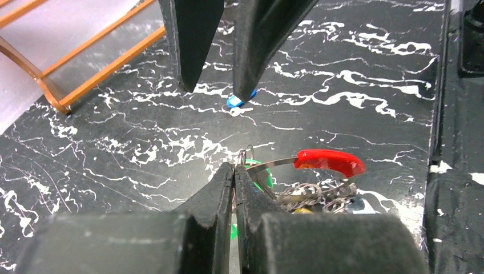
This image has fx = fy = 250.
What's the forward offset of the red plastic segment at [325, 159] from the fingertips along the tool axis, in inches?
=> 0.5 in
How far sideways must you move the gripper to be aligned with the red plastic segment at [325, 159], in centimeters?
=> right by 6.0 cm
